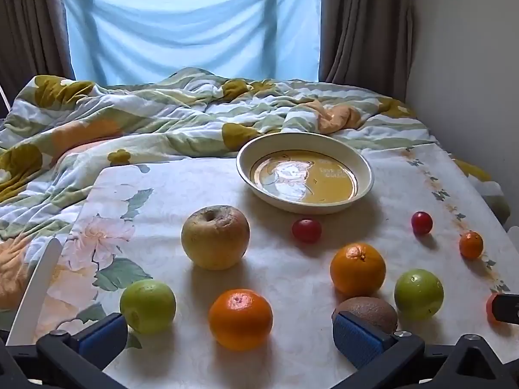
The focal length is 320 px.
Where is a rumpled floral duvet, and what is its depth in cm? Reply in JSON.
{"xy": [101, 123], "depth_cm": 89.6}
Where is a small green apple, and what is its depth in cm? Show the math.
Position in the image: (147, 305)
Edge pixels: (119, 307), (176, 307)
Span in the image = 176 − 119 = 57 px
Physical span ≈ 5.2 cm
Distance from the camera = focal length × physical span / span in the image = 320 × 5.2 / 57 = 29.2 cm
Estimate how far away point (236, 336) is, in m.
0.256
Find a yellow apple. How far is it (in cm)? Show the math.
Position in the image: (215, 237)
Edge pixels: (180, 238), (249, 238)
Span in the image = 249 − 180 = 69 px
Physical span ≈ 6.9 cm
Distance from the camera = focal length × physical span / span in the image = 320 × 6.9 / 69 = 32.0 cm
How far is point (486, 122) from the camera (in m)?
0.769
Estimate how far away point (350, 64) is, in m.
1.284
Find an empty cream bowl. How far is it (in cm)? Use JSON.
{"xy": [305, 173], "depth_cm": 45.8}
